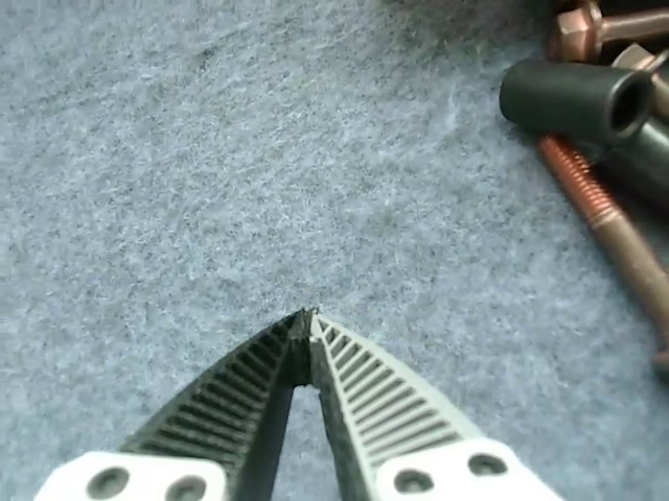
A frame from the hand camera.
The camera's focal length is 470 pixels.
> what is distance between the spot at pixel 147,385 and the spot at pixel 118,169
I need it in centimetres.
8 centimetres
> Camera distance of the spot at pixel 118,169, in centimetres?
18 centimetres
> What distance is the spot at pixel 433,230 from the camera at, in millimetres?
144 millimetres
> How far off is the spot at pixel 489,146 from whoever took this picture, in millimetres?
143 millimetres
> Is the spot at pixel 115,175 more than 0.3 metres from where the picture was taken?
No
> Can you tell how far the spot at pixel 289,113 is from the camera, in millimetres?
161 millimetres
